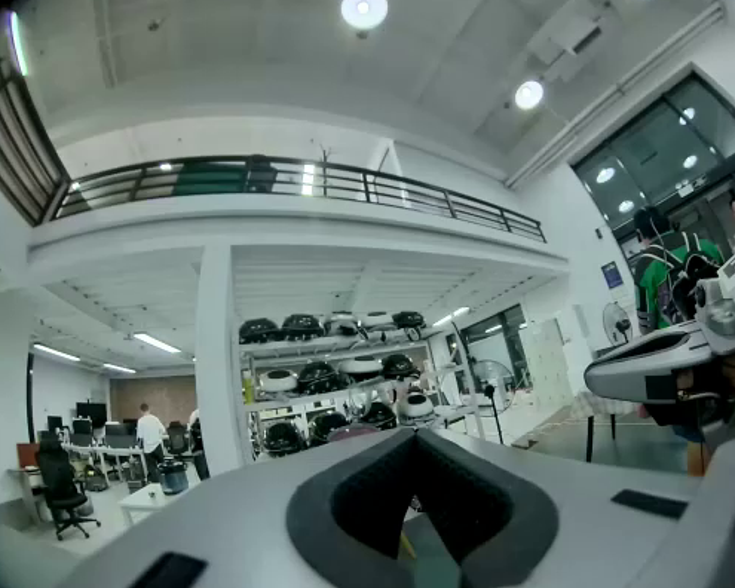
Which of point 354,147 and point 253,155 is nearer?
point 253,155

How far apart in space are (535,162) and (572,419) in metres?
5.04

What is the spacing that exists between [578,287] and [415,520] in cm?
459.8

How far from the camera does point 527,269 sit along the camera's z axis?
2.99 metres

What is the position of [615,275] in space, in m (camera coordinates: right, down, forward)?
(4.213, -0.466, 2.479)

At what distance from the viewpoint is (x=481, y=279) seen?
3.79 m

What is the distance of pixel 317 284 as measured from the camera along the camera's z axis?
10.165 ft

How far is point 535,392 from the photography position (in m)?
3.57

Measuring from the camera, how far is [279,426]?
5.209ft

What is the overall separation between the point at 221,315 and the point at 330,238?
1047 mm

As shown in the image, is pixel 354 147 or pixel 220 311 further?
pixel 354 147

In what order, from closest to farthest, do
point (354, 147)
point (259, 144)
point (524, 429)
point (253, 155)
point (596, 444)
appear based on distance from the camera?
point (596, 444) < point (253, 155) < point (524, 429) < point (259, 144) < point (354, 147)

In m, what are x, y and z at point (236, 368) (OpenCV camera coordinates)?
(-0.923, 0.495, 1.450)

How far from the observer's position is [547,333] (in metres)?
3.49

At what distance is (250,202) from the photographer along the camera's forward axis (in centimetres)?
177.7

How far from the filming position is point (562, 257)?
3.26 meters

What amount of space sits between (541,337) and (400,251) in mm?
3666

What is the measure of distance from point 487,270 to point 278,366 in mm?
3368

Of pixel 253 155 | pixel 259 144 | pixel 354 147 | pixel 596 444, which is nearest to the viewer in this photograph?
pixel 596 444

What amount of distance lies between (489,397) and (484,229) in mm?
2146

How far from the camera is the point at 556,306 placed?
3.56 meters

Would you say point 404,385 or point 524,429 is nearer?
point 404,385

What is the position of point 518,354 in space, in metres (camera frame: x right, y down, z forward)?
(3.481, 1.364, 4.324)
